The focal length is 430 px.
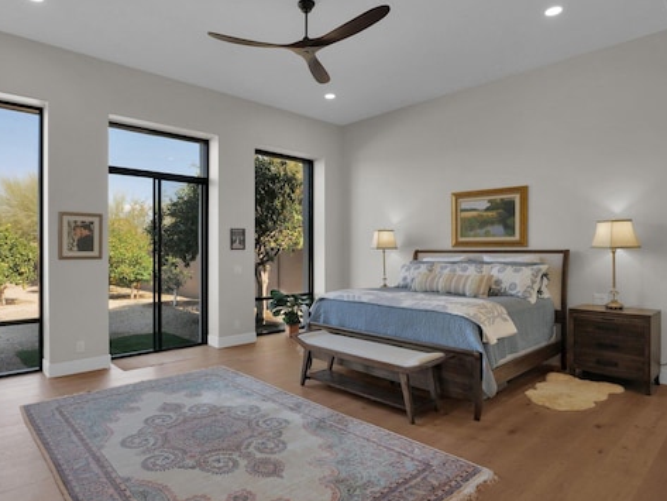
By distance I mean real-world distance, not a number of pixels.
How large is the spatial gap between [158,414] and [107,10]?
3.28 meters

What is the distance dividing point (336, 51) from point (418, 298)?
255 centimetres

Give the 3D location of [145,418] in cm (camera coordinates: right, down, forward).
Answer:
(-137, 122, 300)

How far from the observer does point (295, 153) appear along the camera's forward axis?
20.9 feet

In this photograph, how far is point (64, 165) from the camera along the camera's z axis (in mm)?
4052

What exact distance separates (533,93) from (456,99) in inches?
37.0

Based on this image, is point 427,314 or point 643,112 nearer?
point 427,314

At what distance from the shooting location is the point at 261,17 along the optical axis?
3604mm

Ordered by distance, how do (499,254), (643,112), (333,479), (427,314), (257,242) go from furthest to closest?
(257,242), (499,254), (643,112), (427,314), (333,479)

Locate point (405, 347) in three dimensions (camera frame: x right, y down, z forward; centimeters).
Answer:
(58, 81, 360)

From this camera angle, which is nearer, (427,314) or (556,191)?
(427,314)

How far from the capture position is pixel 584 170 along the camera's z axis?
4.65 m

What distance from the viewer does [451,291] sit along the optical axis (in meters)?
4.50

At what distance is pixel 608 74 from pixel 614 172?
980 mm

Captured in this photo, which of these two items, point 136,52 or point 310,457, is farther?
point 136,52

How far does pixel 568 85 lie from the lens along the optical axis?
15.5 ft

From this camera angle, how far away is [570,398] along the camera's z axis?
371 cm

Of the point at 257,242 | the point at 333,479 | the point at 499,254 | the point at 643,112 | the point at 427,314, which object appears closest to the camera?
the point at 333,479

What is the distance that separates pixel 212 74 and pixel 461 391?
412 cm

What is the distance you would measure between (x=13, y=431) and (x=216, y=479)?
5.43ft

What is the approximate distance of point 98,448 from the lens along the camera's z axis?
2538 mm

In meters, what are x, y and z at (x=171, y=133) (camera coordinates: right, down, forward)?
(-2.03, -1.46, 5.16)

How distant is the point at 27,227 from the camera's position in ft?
13.2
